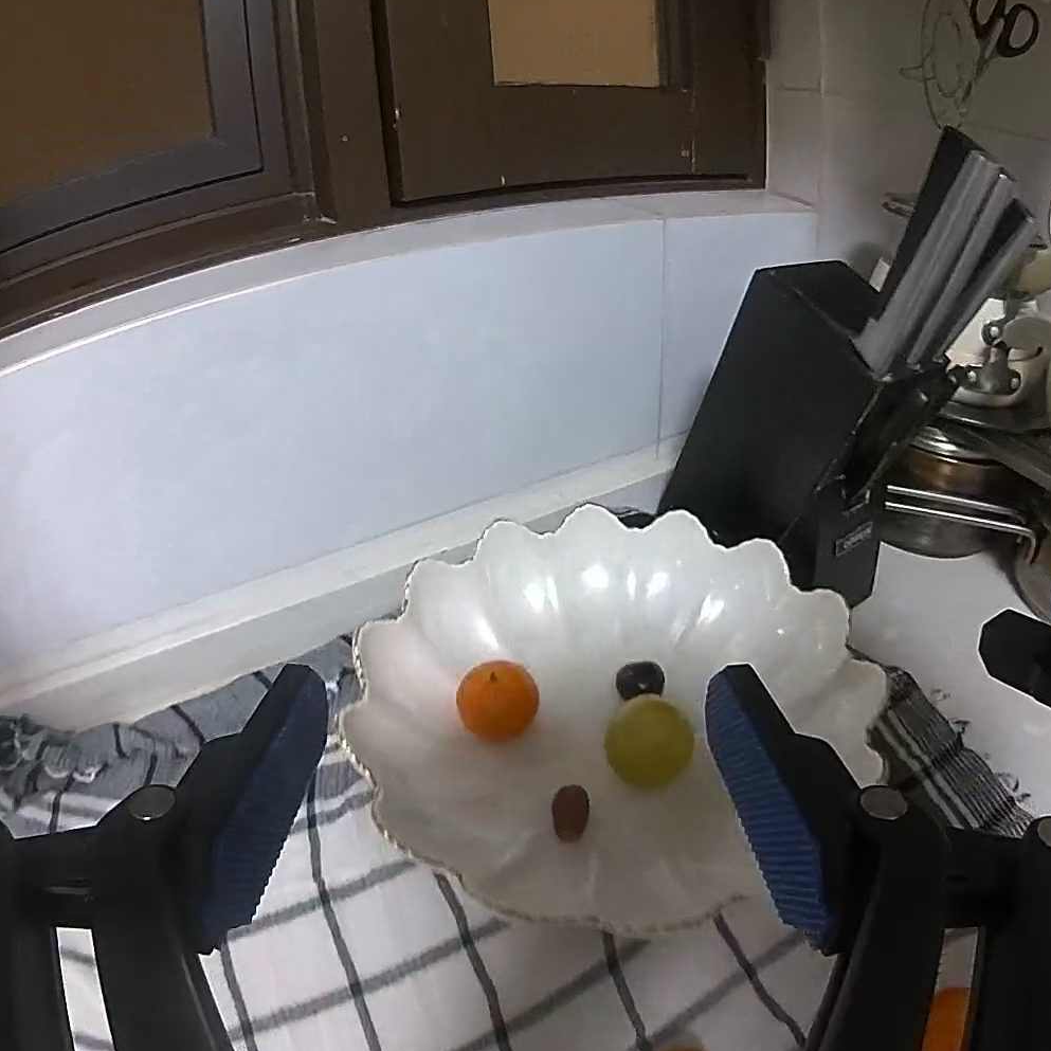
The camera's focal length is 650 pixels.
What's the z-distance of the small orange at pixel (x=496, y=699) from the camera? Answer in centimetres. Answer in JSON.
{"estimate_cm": 34.1}
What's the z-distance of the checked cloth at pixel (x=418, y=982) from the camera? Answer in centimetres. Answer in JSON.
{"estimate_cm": 24.0}
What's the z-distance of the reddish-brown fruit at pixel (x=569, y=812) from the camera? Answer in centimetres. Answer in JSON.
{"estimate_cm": 29.9}
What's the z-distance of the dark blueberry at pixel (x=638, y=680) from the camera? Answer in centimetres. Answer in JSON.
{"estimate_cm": 35.8}
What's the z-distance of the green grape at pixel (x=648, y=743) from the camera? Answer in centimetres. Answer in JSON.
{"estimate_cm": 30.4}
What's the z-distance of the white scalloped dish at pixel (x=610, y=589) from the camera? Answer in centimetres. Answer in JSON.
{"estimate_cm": 41.9}
